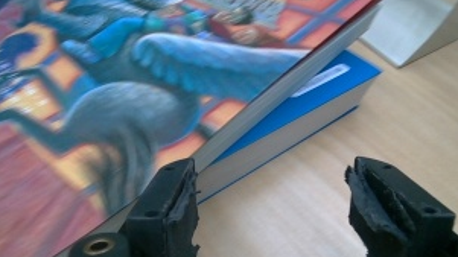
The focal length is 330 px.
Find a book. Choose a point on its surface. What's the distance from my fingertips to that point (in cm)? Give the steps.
Where the fingertips would meet: pixel (273, 177), depth ≈ 11.2 cm
Book: pixel (327, 99), depth ≈ 17.9 cm
Ahead = object depth - fingertip depth = 17.9 - 11.2 = 6.7 cm
Right of the fingertips ≈ 3.5 cm
Down from the fingertips ≈ -3.8 cm
Distance = √(ahead² + right² + down²) = √(6.7² + 3.5² + (-3.8)²) = 8.5 cm
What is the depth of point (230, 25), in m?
0.178
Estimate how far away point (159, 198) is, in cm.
7.7
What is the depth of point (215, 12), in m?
0.186
